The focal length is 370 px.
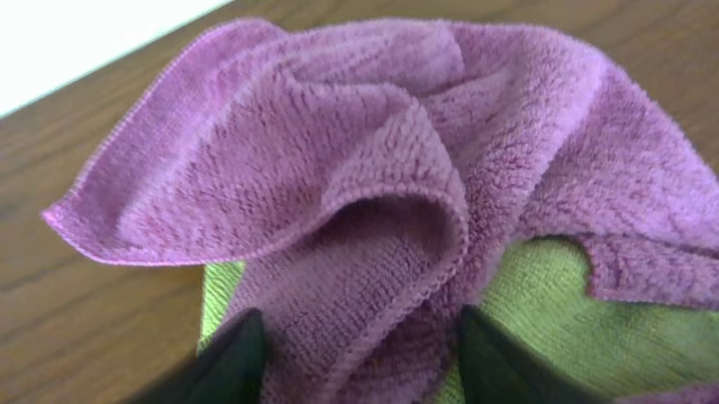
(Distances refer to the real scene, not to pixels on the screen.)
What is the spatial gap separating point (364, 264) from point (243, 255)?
48 mm

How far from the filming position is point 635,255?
0.340 feet

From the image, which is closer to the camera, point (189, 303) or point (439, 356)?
point (439, 356)

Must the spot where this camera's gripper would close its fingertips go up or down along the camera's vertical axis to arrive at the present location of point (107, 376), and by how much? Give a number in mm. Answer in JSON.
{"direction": "down", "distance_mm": 36}

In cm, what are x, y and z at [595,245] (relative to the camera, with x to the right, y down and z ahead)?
(6.9, 1.3, 10.4)

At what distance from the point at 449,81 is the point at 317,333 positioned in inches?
4.21

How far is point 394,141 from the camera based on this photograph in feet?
0.309

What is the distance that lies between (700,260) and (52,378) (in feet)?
0.772

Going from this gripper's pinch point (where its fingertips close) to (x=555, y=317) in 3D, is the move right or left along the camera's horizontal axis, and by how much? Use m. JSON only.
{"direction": "right", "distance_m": 0.056}

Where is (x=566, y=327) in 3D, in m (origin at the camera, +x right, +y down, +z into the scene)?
(0.060, 0.036, 0.103)

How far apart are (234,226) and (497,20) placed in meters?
0.166

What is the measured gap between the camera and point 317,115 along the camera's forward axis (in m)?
0.105

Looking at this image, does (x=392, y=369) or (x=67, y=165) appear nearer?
(x=392, y=369)

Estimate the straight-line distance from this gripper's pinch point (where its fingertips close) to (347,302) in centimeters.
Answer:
1.2

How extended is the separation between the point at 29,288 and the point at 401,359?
0.579ft

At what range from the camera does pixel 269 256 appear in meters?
0.115

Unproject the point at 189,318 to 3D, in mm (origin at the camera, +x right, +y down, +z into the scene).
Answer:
(-68, 49, 149)

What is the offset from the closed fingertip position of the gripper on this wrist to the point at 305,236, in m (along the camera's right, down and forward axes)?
(-0.015, -0.024, 0.015)

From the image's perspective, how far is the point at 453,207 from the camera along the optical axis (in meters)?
0.084

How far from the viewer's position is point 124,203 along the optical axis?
0.485ft

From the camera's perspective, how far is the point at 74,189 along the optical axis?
14.1 cm

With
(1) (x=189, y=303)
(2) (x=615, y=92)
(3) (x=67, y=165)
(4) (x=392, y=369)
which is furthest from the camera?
(3) (x=67, y=165)

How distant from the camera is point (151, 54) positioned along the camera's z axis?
0.212 meters

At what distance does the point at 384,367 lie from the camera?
86mm

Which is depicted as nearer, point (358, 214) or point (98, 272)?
point (358, 214)

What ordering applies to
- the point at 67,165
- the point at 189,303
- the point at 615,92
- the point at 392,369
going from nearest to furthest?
the point at 392,369, the point at 615,92, the point at 189,303, the point at 67,165

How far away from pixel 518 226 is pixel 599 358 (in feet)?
0.149
